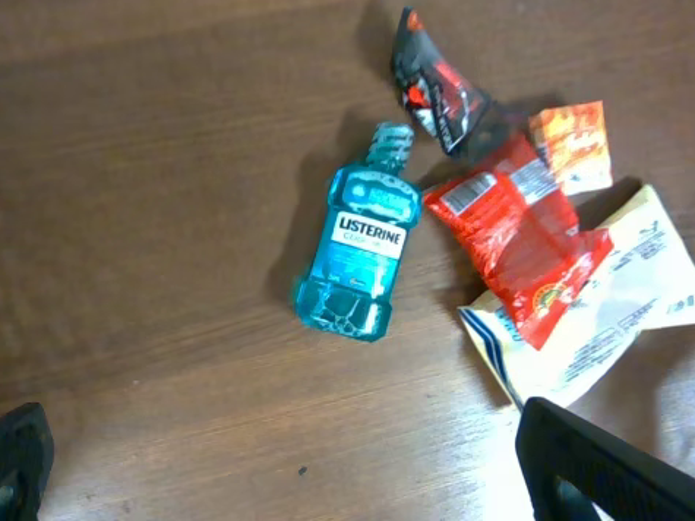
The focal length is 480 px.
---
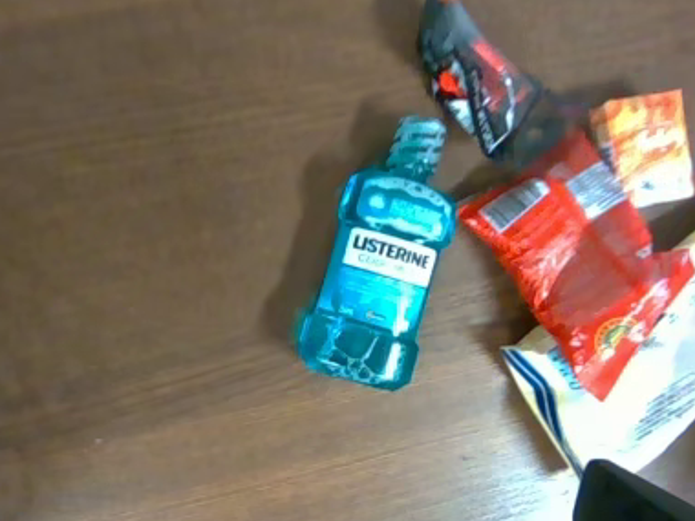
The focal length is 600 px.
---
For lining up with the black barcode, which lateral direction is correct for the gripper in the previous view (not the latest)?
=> right
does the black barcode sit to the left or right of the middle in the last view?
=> right
